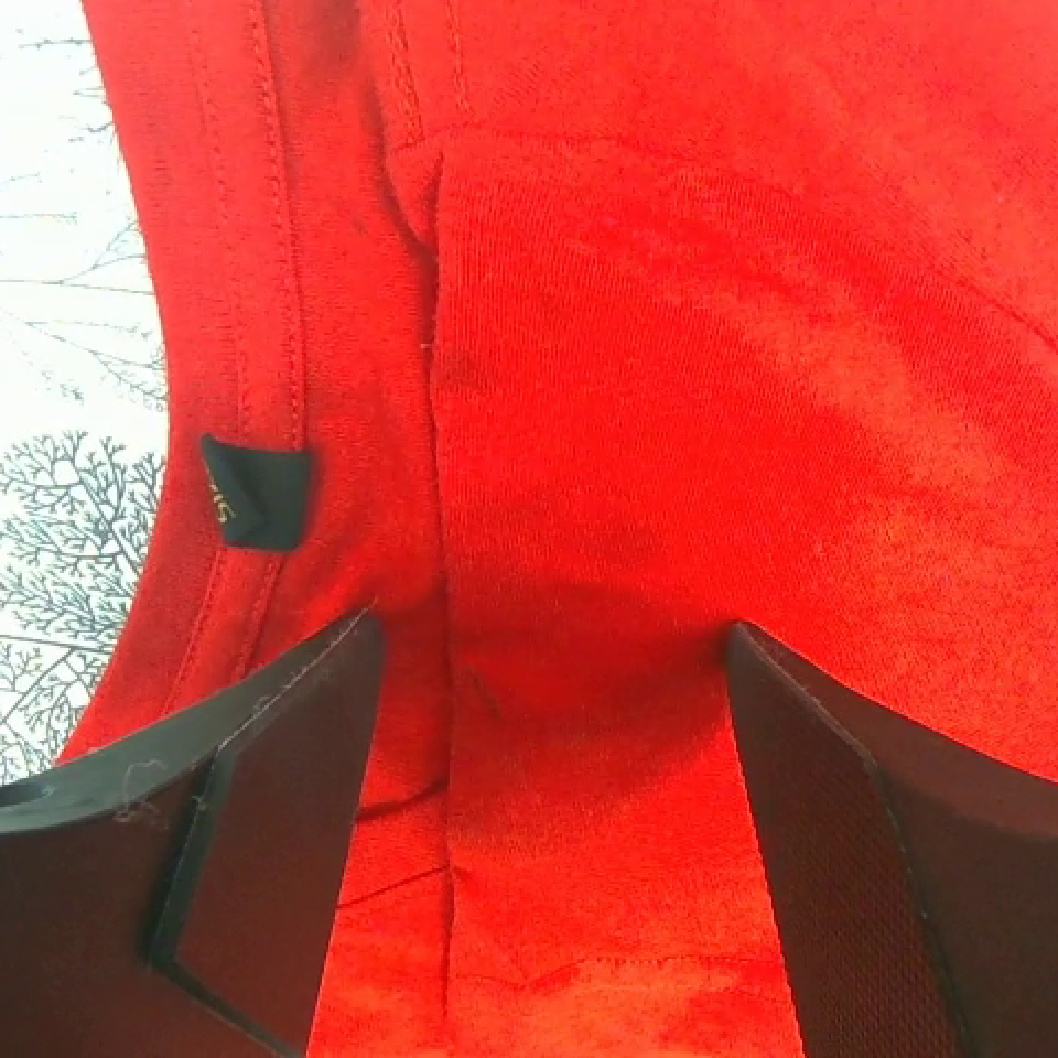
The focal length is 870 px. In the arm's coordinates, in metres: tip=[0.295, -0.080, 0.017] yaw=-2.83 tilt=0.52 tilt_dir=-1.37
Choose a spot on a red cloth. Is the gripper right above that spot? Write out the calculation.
Red cloth: pixel (843, 325)
Where the gripper would land: (545, 641)
Offset right in the image ≈ 0.045 m
Offset up in the image ≈ 0.054 m
Image right, in the arm's axes = (cos(yaw), sin(yaw)) = (cos(-2.83), sin(-2.83)) = (-0.952, -0.307)
Image up, in the arm's axes = (-sin(yaw), cos(yaw)) = (0.307, -0.952)
Move = offset right × image right + offset up × image up = 0.045 × (-0.952, -0.307) + 0.054 × (0.307, -0.952) = (-0.026, -0.065) m
New position = tip + move = (0.295, -0.080) + (-0.026, -0.065) = (0.269, -0.145) m
Distance to move = √((-0.026)² + (-0.065)²) = 0.070 m
Lined up (within 0.02 m)? 0.070 ≥ 0.02, so no
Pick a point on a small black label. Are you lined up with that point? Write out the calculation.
Small black label: pixel (258, 486)
Where the gripper would land: (545, 641)
Offset right in the image ≈ -0.044 m
Offset up in the image ≈ 0.030 m
Image right, in the arm's axes = (cos(yaw), sin(yaw)) = (cos(-2.83), sin(-2.83)) = (-0.952, -0.307)
Image up, in the arm's axes = (-sin(yaw), cos(yaw)) = (0.307, -0.952)
Move = offset right × image right + offset up × image up = -0.044 × (-0.952, -0.307) + 0.030 × (0.307, -0.952) = (0.051, -0.015) m
New position = tip + move = (0.295, -0.080) + (0.051, -0.015) = (0.346, -0.095) m
Distance to move = √(0.051² + (-0.015)²) = 0.053 m
Lined up (within 0.02 m)? 0.053 ≥ 0.02, so no
